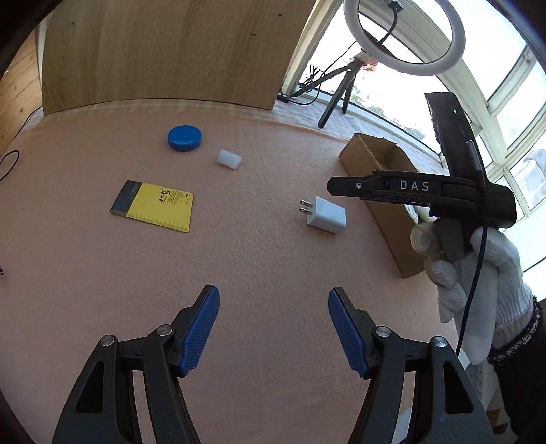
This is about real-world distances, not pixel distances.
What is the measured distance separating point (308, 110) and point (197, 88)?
27.9 centimetres

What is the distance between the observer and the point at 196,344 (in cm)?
7.4

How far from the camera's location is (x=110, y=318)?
0.144 metres

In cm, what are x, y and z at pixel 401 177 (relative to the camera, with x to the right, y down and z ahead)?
(7.2, -3.1, 10.1)

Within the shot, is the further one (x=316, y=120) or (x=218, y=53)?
(x=316, y=120)

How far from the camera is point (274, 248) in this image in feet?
0.804

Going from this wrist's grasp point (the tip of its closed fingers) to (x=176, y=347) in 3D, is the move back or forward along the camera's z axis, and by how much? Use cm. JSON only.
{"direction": "back", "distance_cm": 6.6}

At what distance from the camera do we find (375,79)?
49.0 centimetres

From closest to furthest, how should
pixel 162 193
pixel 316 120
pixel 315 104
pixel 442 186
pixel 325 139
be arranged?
pixel 442 186 → pixel 162 193 → pixel 325 139 → pixel 316 120 → pixel 315 104

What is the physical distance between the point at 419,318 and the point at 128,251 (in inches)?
16.74

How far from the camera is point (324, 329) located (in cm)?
21.5

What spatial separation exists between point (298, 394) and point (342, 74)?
2.101ft

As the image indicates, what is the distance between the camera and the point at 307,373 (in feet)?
0.602

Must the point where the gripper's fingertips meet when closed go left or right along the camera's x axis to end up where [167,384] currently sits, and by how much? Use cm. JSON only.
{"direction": "left", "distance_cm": 3.2}

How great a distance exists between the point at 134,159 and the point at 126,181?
0.135ft

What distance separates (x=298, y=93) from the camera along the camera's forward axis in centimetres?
46.1

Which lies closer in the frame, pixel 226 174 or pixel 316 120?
pixel 226 174

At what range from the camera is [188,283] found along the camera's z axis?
0.192 meters

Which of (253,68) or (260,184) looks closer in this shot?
(260,184)

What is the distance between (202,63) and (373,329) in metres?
0.450

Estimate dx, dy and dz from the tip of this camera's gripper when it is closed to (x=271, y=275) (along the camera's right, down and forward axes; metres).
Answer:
(-0.002, 0.012, 0.096)

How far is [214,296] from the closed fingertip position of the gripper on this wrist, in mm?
41

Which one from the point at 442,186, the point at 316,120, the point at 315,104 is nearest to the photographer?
the point at 442,186

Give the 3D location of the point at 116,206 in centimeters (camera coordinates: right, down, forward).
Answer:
(-18.4, -3.0, 19.6)

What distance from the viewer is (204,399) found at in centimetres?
14.1

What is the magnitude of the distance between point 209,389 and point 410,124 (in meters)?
0.998

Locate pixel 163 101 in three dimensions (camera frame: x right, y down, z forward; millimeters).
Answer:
(-218, -258, 316)
